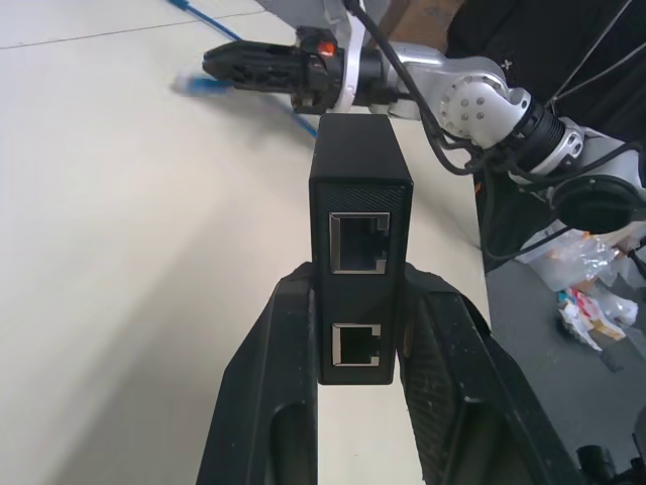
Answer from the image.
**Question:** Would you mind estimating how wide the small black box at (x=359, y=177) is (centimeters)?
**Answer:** 1.9 cm

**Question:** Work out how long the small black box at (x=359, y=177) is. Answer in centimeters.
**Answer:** 6.9 cm

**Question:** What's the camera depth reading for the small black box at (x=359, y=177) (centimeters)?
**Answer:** 7.6 cm

